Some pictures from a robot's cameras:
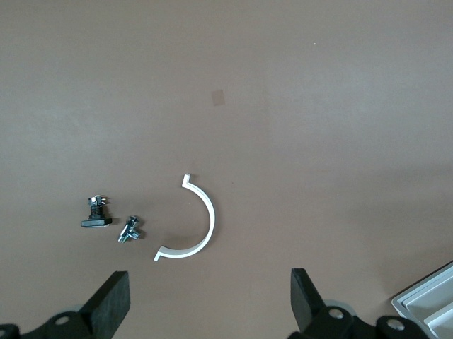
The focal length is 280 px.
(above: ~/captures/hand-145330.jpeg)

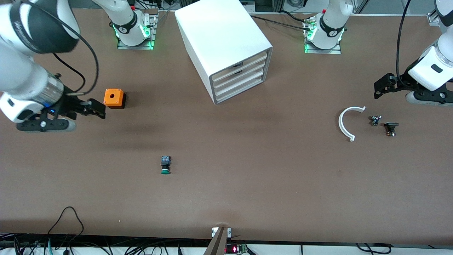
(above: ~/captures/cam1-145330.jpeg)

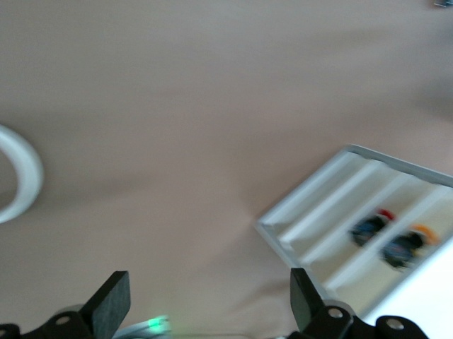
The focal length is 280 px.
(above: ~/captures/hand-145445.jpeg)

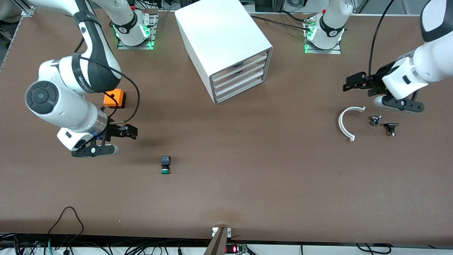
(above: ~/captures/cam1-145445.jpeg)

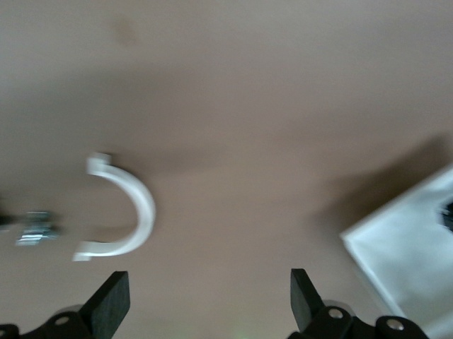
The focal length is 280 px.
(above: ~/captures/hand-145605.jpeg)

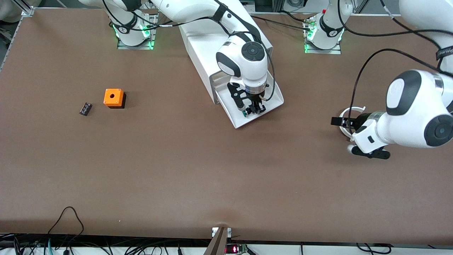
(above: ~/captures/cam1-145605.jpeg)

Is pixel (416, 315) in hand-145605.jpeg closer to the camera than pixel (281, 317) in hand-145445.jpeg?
Yep.
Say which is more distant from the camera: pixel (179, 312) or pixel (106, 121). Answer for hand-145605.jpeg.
Pixel (179, 312).
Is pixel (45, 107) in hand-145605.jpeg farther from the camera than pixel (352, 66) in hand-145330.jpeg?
Nope.
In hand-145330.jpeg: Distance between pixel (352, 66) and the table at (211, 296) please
Approx. 559 millimeters.
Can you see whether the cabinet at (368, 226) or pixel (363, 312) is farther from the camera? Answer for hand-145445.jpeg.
The cabinet at (368, 226).
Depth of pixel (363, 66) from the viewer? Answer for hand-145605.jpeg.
Approx. 372 millimeters.
